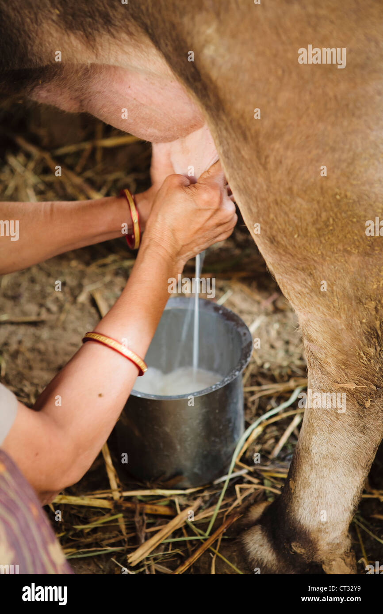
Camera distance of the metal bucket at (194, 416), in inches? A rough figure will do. approx. 43 in
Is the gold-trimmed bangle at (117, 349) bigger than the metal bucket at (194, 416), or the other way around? the metal bucket
